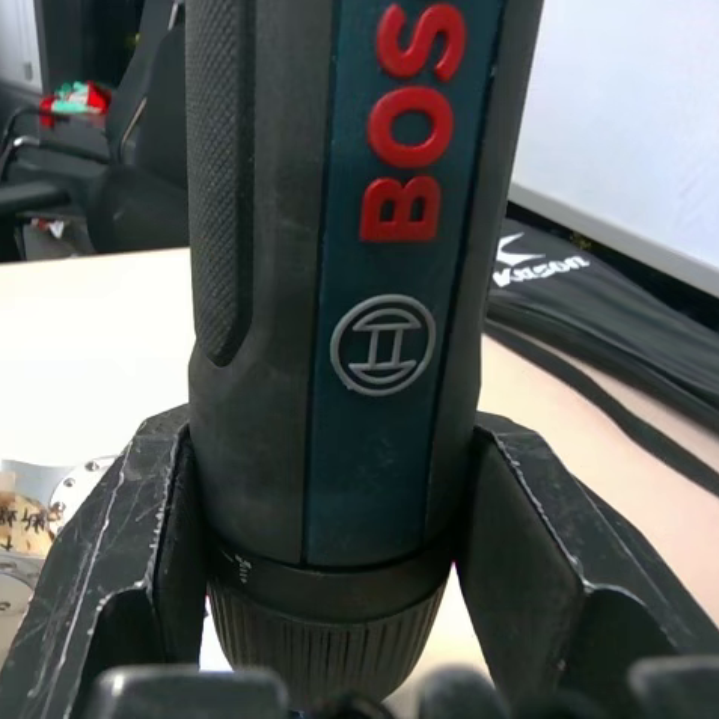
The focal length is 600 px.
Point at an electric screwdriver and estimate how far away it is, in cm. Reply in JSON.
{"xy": [351, 119], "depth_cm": 5.6}
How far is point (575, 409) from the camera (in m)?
0.47
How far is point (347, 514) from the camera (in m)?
0.07
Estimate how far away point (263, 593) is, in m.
0.08
